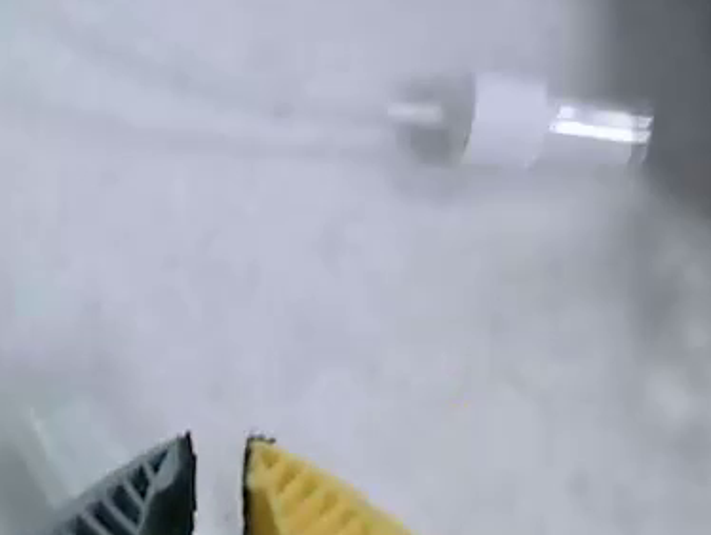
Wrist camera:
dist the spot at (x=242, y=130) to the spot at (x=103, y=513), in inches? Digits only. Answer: 5.0
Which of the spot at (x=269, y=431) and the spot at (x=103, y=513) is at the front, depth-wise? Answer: spot at (x=103, y=513)
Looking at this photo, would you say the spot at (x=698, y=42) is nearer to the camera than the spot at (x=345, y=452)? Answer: No.
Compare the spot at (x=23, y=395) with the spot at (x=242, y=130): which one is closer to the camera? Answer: spot at (x=23, y=395)
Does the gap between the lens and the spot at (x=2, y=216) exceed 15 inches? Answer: No.
